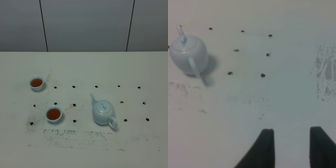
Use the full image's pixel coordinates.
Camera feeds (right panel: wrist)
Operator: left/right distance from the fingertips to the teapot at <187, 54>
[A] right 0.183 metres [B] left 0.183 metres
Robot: B
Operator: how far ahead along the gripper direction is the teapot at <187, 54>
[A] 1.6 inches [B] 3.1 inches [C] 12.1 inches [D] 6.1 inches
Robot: C
